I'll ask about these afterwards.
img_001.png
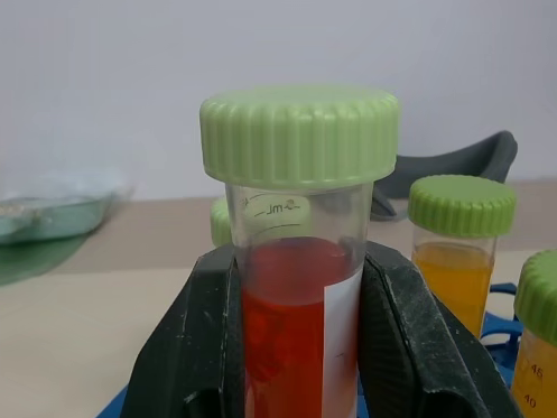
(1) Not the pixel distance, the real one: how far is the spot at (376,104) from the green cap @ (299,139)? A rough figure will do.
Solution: 14 millimetres
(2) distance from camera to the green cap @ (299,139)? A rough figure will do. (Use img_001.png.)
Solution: 64 millimetres
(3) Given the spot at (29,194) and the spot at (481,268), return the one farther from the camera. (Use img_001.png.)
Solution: The spot at (29,194)
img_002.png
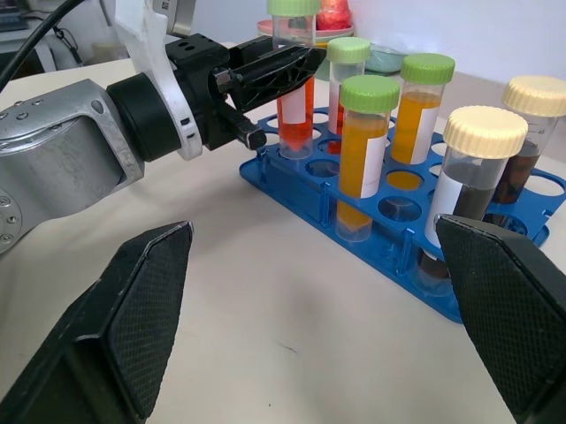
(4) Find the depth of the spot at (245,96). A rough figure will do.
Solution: 209 millimetres
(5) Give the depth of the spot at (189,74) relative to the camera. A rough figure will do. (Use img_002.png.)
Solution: 193 millimetres
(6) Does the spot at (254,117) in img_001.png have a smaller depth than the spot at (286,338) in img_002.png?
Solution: Yes
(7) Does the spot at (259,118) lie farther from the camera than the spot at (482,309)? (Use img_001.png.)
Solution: No
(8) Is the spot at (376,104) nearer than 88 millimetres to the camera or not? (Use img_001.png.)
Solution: Yes
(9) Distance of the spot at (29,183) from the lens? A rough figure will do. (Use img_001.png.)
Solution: 523 millimetres
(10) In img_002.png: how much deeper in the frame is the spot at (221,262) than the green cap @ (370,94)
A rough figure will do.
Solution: 52 millimetres
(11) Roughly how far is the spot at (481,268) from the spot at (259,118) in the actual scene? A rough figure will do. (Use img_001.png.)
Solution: 121 millimetres
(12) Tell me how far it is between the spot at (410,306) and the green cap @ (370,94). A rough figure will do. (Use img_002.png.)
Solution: 131 millimetres
